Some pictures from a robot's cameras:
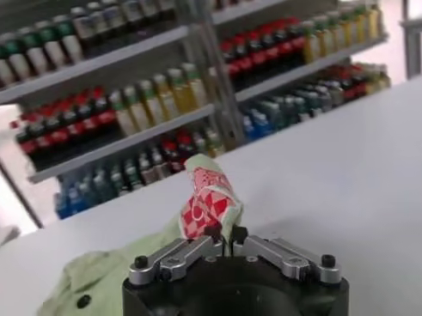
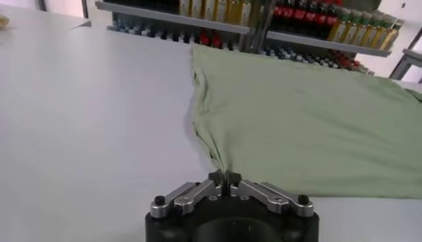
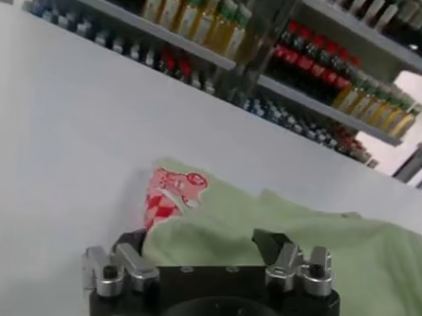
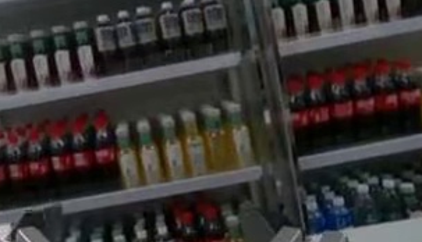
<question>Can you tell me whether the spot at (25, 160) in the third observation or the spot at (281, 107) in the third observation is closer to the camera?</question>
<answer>The spot at (25, 160) in the third observation.</answer>
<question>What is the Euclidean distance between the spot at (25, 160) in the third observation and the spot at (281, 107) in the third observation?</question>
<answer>About 151.4 centimetres.</answer>
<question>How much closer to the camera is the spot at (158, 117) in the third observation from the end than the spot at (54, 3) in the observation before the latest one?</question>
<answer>102.6 centimetres.</answer>
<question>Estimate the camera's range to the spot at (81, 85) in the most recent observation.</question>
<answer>About 138.2 centimetres.</answer>
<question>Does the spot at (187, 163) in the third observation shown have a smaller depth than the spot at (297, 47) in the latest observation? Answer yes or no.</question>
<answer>Yes.</answer>
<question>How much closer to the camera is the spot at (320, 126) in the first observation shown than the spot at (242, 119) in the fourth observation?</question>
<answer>93.7 centimetres.</answer>
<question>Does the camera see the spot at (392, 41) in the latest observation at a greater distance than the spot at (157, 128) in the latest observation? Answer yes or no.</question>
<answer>Yes.</answer>
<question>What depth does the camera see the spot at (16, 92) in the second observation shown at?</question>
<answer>About 28.7 centimetres.</answer>
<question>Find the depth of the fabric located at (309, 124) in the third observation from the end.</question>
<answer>About 35.3 centimetres.</answer>
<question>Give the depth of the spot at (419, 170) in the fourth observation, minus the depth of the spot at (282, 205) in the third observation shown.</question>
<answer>136.6 centimetres.</answer>
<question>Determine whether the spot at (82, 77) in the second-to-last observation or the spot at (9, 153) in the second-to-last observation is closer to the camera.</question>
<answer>The spot at (9, 153) in the second-to-last observation.</answer>
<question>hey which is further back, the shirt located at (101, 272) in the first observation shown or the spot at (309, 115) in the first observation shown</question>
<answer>The spot at (309, 115) in the first observation shown.</answer>
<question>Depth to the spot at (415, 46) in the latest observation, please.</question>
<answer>About 189.9 centimetres.</answer>
